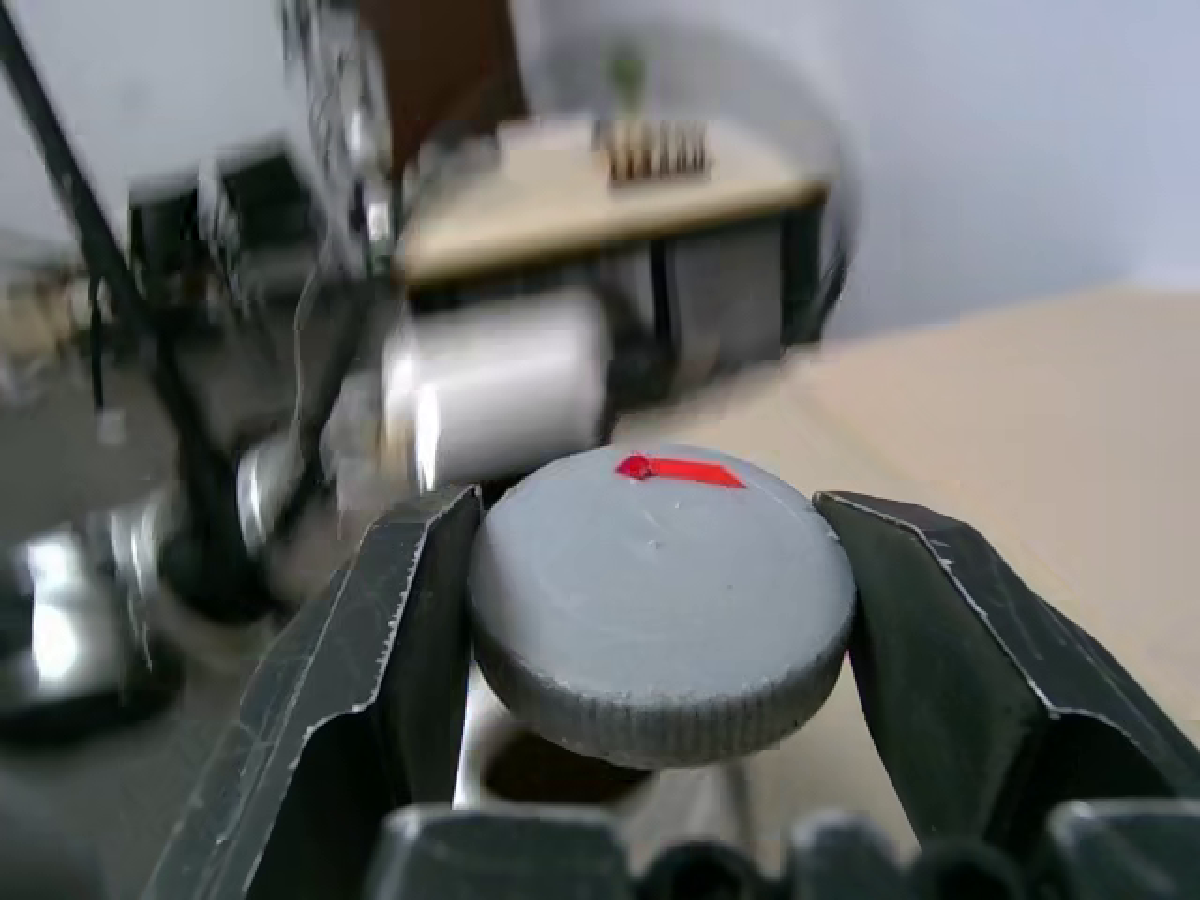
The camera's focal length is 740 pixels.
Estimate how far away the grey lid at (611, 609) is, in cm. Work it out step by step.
Actual size ≈ 4.4 cm
Edge pixels: (471, 613), (854, 603)
Apparent size = √((854 - 471)² + (613 - 603)²) = 383 px
Distance from the camera = focal length × actual size / apparent size = 740 × 4.4 / 383 = 8.5 cm
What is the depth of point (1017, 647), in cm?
6.3
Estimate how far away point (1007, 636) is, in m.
0.064
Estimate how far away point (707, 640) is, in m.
0.079
